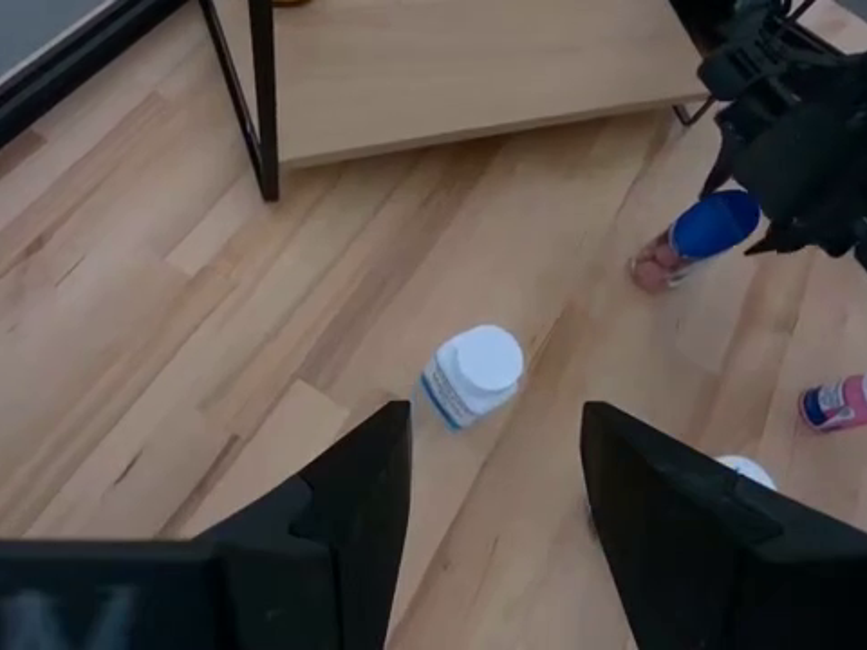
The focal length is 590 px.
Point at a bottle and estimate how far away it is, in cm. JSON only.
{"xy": [470, 378], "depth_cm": 32.5}
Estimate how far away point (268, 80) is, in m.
0.309
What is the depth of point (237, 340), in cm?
38.1
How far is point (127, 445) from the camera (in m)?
0.343
